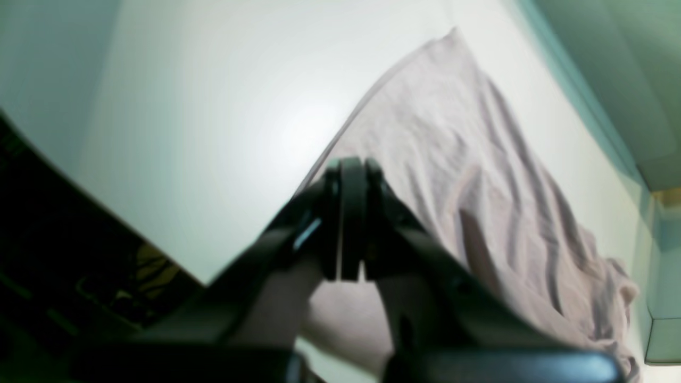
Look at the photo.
(1) Quick one: depth of the spot at (530, 213)? Tell me briefly.
Solution: I'd say 436 mm.
(2) Let me know the depth of the spot at (282, 194). Tell me briefly.
Solution: Roughly 266 mm.
(3) which is deeper the spot at (662, 117) or the spot at (482, 159)
Tell me briefly.
Solution: The spot at (662, 117) is deeper.
(4) Is it the spot at (616, 23) or the spot at (251, 166) that's closer to the camera? Tell me briefly.
Solution: Going with the spot at (251, 166).
